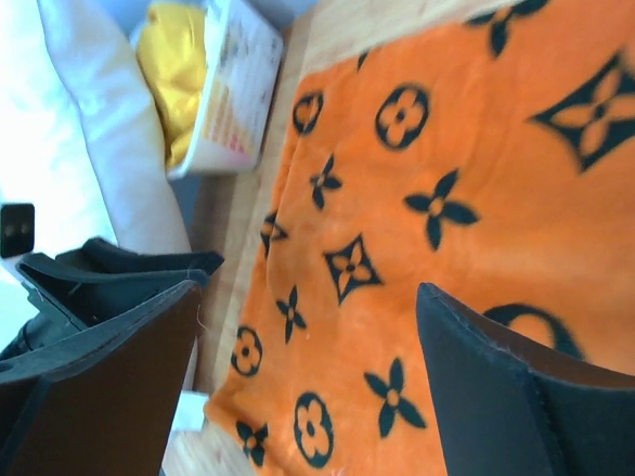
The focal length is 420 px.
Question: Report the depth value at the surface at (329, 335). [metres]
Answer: about 0.345 m

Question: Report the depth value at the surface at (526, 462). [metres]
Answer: about 0.071 m

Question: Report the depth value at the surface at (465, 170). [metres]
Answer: about 0.262 m

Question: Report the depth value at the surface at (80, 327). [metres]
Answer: about 0.284 m

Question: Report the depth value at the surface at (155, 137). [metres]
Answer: about 0.561 m

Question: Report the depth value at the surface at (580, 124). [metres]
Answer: about 0.208 m

